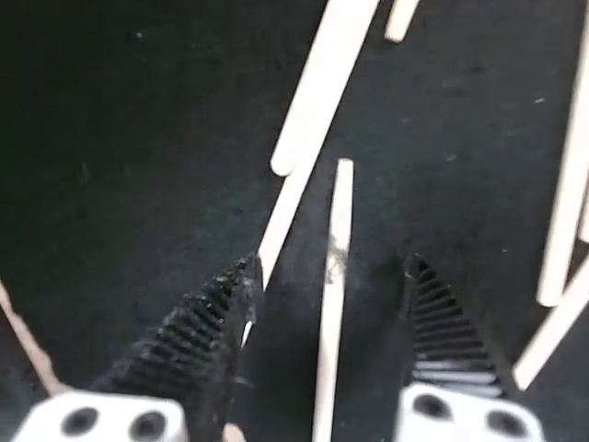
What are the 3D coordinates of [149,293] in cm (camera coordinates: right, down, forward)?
(-4.3, 2.4, 12.9)

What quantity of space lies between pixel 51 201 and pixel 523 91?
0.13 meters

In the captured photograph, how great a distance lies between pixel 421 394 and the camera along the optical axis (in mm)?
75

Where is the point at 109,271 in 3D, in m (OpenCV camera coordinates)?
(-0.054, 0.017, 0.125)

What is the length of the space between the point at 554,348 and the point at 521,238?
43 mm

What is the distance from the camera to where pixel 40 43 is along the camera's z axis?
0.343ft

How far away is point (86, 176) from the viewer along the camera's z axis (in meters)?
0.12

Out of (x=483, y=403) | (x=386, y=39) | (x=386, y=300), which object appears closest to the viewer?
(x=483, y=403)

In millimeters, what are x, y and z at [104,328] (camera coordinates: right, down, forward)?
(-58, 36, 132)

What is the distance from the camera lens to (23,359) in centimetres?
13.6

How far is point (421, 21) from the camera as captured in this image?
10.5 cm

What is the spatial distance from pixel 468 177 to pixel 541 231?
30 millimetres

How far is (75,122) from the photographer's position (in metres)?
0.11

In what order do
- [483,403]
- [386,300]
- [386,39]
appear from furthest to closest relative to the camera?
[386,300]
[386,39]
[483,403]

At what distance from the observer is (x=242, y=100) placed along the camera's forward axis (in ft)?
0.36

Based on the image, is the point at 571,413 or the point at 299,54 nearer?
the point at 299,54

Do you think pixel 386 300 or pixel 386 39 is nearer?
pixel 386 39

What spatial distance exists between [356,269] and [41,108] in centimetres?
9.8

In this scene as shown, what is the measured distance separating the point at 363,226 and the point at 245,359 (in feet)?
0.20

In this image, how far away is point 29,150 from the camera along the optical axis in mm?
113

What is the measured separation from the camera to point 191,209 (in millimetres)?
120

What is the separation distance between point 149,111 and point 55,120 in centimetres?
2.5

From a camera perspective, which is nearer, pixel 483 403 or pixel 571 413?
pixel 483 403
